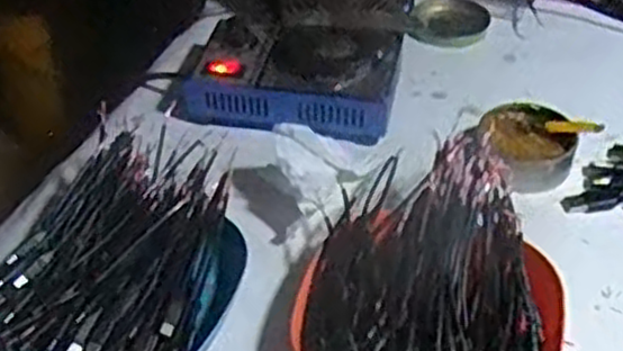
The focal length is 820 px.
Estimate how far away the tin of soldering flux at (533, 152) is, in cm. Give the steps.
Edges: (478, 124), (603, 125)
True size ≈ 8.7 cm
Apparent size = sqrt((603 - 478)^2 + (125 - 124)^2) = 125 px
Depth = focal length * true size / apparent size = 820 * 8.7 / 125 = 57.1 cm
